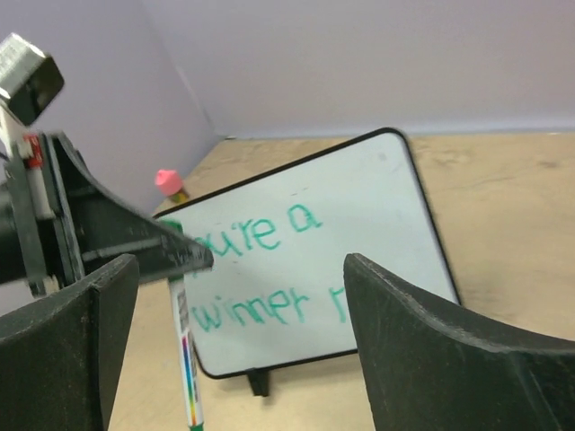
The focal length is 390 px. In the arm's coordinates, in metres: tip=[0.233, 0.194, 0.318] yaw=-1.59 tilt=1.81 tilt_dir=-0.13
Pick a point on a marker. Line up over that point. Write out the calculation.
Marker: pixel (178, 286)
Where the gripper would land: below the image
Gap right in the image: about -0.073 m
Gap up in the image: about 0.066 m
Image right, in the arm's axes = (cos(yaw), sin(yaw)) = (cos(-1.59), sin(-1.59)) = (-0.019, -1.000)
Image up, in the arm's axes = (-sin(yaw), cos(yaw)) = (1.000, -0.019)
Move = gap right * image right + gap up * image up = -0.073 * (-0.019, -1.000) + 0.066 * (1.000, -0.019) = (0.067, 0.072) m
Target = tip + move = (0.233, 0.194) + (0.067, 0.072) = (0.300, 0.266) m
Length of the move = sqrt(0.067^2 + 0.072^2) = 0.098 m
Lined up already (within 0.02 m)? 0.098 >= 0.02, so no
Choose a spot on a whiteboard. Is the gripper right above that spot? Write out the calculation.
Whiteboard: pixel (337, 206)
Where the gripper would land: below the image
Gap right in the image: about 0.033 m
Gap up in the image: about 0.212 m
Image right, in the arm's axes = (cos(yaw), sin(yaw)) = (cos(-1.59), sin(-1.59)) = (-0.019, -1.000)
Image up, in the arm's axes = (-sin(yaw), cos(yaw)) = (1.000, -0.019)
Move = gap right * image right + gap up * image up = 0.033 * (-0.019, -1.000) + 0.212 * (1.000, -0.019) = (0.211, -0.037) m
Target = tip + move = (0.233, 0.194) + (0.211, -0.037) = (0.444, 0.157) m
Length of the move = sqrt(0.211^2 + (-0.037)^2) = 0.214 m
Lined up (within 0.02 m)? 0.214 >= 0.02, so no
